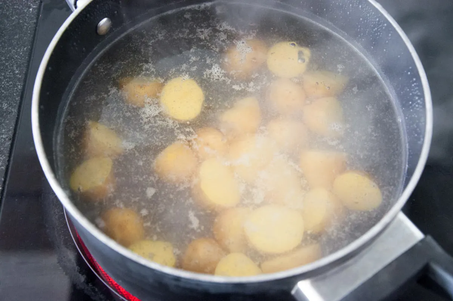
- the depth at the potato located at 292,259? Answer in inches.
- 15.6 in
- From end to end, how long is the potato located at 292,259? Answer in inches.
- 1.6 in
